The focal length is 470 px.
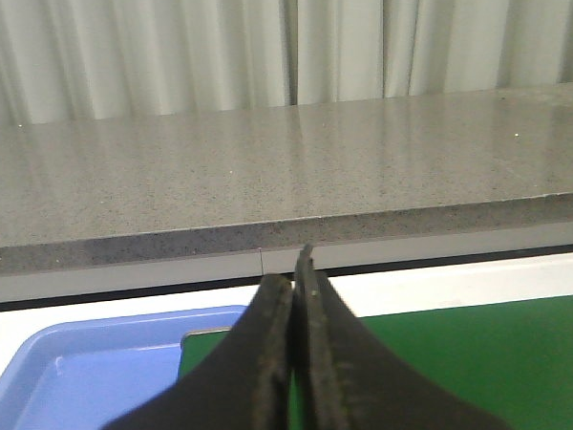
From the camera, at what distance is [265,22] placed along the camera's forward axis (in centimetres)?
108.1

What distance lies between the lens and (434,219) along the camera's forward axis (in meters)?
0.611

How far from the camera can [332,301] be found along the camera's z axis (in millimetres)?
100

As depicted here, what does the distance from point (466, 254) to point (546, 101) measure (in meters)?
0.571

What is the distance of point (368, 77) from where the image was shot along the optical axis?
1.154 m

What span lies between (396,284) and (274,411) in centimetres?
57.5

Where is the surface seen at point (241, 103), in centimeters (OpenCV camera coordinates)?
(-11.6, -28.4, 118.8)

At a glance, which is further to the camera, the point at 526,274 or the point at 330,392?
the point at 526,274

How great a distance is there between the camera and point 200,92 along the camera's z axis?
116.9 centimetres

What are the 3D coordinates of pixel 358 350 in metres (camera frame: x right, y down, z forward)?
(0.012, 0.023, 0.079)

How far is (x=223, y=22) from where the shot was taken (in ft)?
3.498

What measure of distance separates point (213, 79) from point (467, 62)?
643 millimetres

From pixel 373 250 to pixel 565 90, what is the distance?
0.796 metres

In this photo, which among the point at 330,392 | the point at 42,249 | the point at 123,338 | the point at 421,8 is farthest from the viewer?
the point at 421,8

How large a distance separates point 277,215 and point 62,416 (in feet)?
1.044

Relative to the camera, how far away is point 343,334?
0.085 metres

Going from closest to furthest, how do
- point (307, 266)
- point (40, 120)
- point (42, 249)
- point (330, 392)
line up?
point (330, 392) < point (307, 266) < point (42, 249) < point (40, 120)

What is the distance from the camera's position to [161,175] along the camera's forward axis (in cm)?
78.4

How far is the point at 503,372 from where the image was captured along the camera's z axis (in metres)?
0.386

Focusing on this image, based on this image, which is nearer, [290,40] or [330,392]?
[330,392]

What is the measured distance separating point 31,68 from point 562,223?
1.131 m

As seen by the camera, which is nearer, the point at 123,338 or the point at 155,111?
the point at 123,338

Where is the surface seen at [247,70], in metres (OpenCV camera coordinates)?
(-0.096, -0.361, 1.157)
